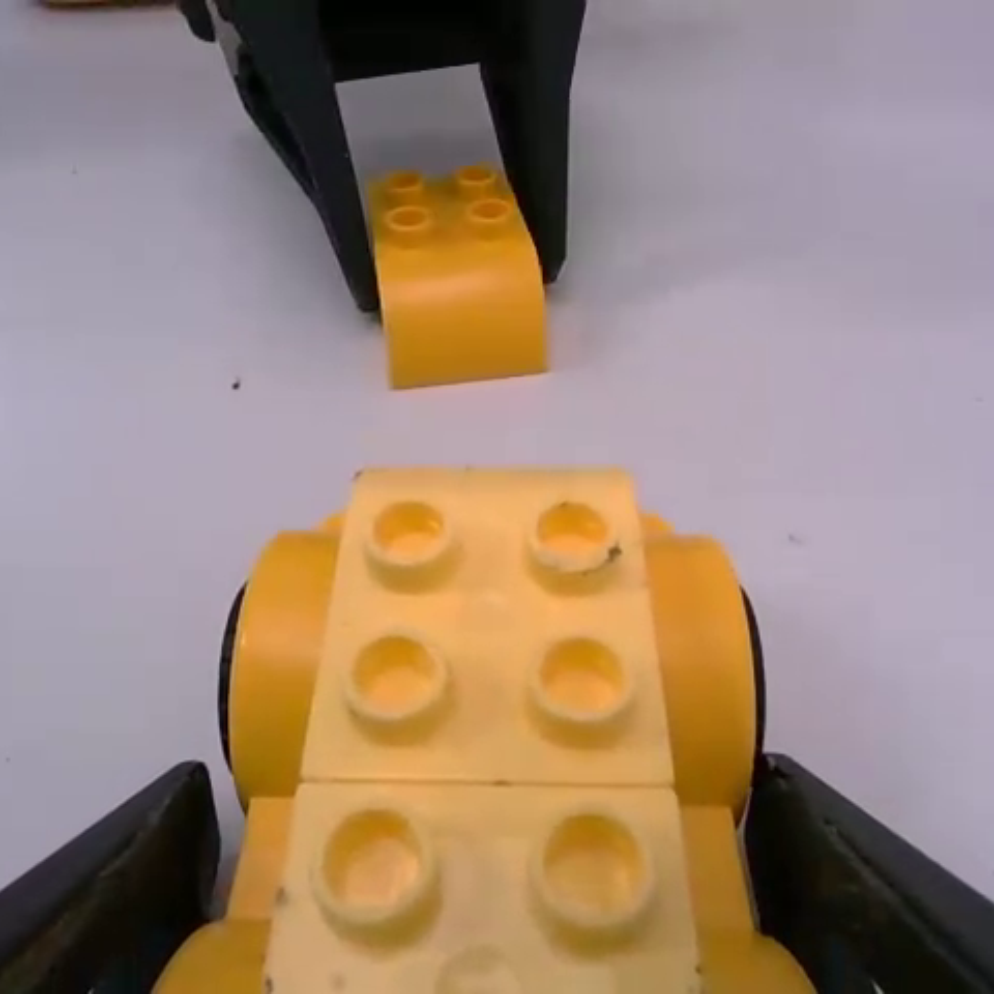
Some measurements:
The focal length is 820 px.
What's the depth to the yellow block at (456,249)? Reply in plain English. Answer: The camera depth at the yellow block at (456,249) is 16.0 centimeters.
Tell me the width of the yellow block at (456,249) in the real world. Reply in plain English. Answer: A grasp on the yellow block at (456,249) requires a jaw opening of about 3.1 centimeters.
